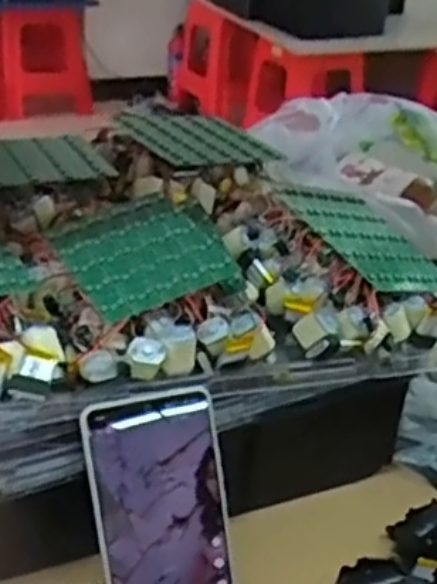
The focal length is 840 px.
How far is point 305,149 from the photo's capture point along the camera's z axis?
3.924 ft

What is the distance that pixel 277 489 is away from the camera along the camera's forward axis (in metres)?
0.68

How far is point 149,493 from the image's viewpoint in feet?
1.60

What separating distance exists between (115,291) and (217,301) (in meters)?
0.07

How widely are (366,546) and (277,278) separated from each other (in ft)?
0.69

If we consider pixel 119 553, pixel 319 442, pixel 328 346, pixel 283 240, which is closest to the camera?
pixel 119 553

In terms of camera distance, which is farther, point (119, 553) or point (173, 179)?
point (173, 179)

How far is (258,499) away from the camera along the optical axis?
0.68 meters

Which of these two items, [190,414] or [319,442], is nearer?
[190,414]

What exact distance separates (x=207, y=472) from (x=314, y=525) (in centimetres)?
15.2

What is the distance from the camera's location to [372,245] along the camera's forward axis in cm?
61.8

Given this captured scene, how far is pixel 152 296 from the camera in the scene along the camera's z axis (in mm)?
512

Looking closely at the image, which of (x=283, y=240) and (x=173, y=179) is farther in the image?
(x=173, y=179)

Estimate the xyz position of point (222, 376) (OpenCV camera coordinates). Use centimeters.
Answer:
(0.2, 5.3, 52.5)

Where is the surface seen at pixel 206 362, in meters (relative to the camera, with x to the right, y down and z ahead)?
(-0.008, 0.044, 0.520)

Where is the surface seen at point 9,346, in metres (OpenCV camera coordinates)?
(-0.122, 0.032, 0.492)

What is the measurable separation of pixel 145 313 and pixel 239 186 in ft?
0.81

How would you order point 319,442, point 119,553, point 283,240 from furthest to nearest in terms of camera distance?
point 319,442 → point 283,240 → point 119,553

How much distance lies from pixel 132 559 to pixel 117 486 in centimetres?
4.5

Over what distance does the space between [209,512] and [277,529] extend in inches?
5.28

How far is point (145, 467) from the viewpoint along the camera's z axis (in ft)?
1.60

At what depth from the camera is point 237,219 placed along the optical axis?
0.64m

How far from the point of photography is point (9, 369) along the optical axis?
47.9 centimetres
